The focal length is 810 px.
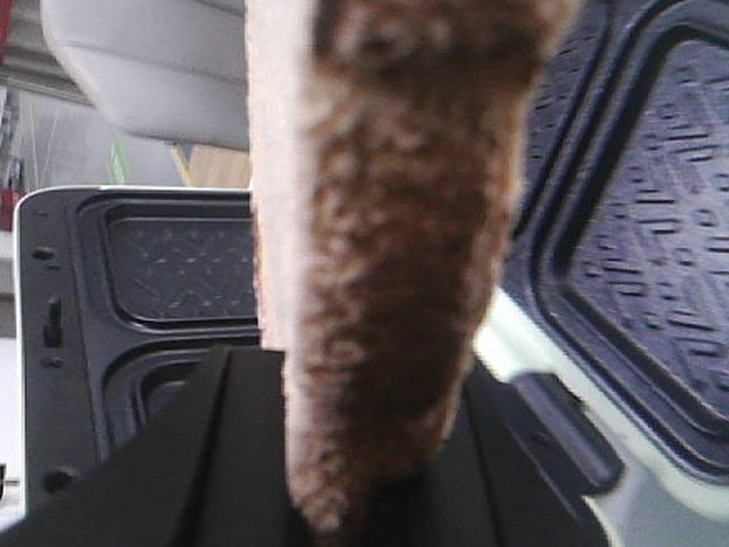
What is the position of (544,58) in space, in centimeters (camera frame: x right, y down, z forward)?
(1.3, -1.5, 5.6)

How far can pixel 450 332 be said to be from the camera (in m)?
0.072

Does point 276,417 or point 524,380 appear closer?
point 276,417

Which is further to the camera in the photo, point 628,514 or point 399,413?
point 628,514

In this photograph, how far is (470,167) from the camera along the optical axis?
60mm

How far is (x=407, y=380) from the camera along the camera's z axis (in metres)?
0.075

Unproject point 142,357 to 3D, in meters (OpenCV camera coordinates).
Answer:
(-0.076, 0.029, 0.281)

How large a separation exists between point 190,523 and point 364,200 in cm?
3.9

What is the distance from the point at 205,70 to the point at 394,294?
137.3cm

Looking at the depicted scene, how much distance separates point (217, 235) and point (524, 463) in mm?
295

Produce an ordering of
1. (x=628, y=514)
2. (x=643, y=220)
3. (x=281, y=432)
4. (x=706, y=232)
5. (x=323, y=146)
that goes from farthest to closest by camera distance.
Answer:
(x=628, y=514), (x=643, y=220), (x=706, y=232), (x=281, y=432), (x=323, y=146)

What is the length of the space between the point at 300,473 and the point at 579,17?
28.0 cm

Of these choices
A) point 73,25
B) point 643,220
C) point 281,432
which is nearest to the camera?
point 281,432

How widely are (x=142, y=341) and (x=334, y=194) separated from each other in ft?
0.787

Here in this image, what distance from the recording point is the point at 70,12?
1.278m

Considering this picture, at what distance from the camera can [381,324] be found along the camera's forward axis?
70 millimetres

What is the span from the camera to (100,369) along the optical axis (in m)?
0.270

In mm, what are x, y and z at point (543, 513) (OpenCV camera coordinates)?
(18, 24, 85)

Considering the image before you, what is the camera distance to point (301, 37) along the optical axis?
5.4 centimetres

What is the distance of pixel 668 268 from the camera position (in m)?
0.277

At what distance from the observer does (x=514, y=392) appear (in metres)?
0.302

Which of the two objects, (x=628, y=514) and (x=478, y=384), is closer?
(x=478, y=384)

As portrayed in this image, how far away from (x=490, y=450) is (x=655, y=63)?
0.233 meters
